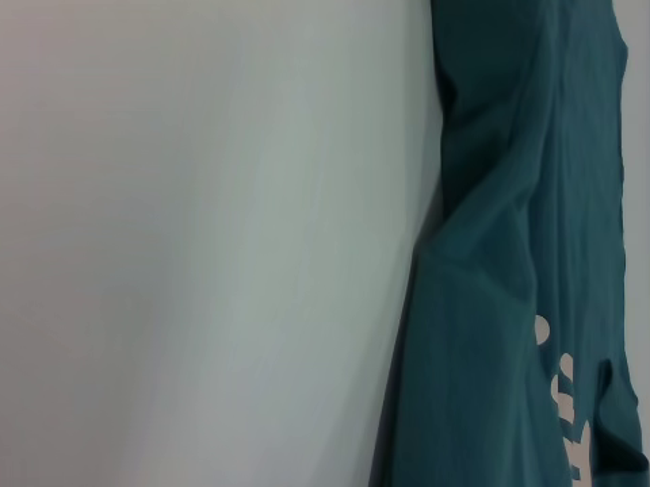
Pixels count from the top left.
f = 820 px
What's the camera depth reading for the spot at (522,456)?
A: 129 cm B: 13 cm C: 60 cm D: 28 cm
D
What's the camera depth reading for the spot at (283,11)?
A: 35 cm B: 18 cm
B
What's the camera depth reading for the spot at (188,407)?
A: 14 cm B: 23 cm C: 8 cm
A
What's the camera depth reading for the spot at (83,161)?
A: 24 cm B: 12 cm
B
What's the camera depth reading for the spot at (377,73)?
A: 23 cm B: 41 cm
A
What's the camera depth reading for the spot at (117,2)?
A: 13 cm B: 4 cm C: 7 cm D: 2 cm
A
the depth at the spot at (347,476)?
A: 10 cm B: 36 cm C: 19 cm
C
